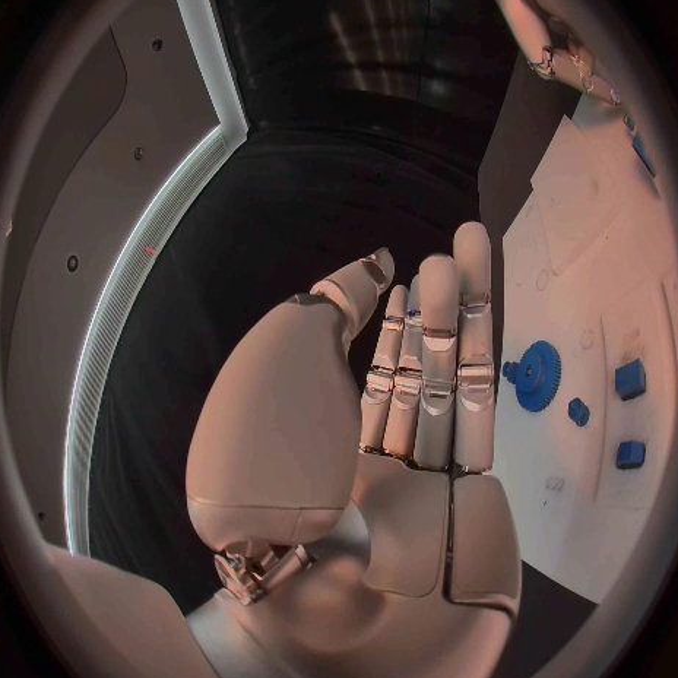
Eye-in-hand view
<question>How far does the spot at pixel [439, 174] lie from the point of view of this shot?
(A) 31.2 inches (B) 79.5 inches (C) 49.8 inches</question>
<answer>(A) 31.2 inches</answer>
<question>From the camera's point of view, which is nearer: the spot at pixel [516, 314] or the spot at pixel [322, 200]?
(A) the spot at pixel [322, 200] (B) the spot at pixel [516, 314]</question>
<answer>(B) the spot at pixel [516, 314]</answer>
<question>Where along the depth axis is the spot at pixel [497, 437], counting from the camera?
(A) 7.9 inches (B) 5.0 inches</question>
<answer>(A) 7.9 inches</answer>
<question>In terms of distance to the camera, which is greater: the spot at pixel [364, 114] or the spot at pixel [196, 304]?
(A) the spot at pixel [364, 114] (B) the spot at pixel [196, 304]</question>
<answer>(A) the spot at pixel [364, 114]</answer>
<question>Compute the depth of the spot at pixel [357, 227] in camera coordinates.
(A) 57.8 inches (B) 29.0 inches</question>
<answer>(B) 29.0 inches</answer>
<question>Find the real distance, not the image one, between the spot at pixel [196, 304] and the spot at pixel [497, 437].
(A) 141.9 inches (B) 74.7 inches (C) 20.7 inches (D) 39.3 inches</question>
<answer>(D) 39.3 inches</answer>
